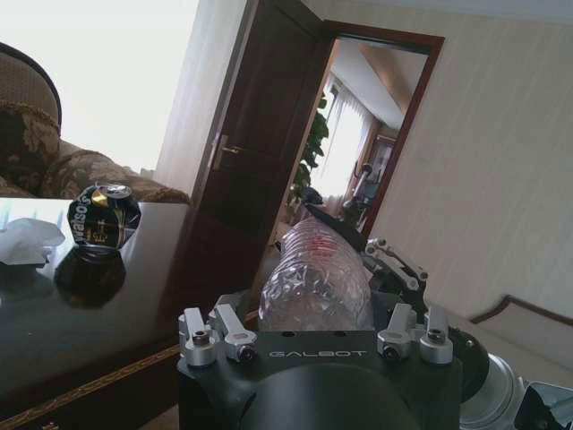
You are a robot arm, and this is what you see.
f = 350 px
The point at [406, 157] has a depth from the camera of 8 feet.
Between the point at [423, 38] and the dark crushed can at [102, 218], the more distant from the lens is the point at [423, 38].
By my estimate, the point at [79, 46] is 7 feet from the camera.
Between the point at [546, 112] and the point at [276, 120], the one lying at greater depth is the point at [276, 120].
